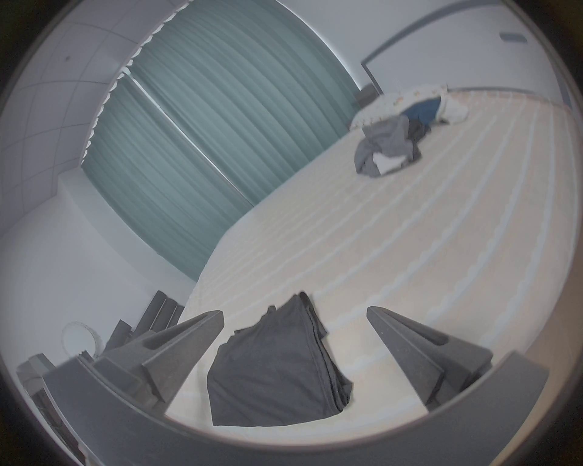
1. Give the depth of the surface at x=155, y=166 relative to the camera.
1387 mm
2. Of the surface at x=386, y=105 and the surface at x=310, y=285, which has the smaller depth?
the surface at x=310, y=285
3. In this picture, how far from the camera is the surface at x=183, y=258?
2049 mm
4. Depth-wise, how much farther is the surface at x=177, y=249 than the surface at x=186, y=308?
1224 mm
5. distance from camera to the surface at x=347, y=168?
643 mm
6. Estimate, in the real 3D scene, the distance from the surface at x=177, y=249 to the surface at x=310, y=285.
2344 mm
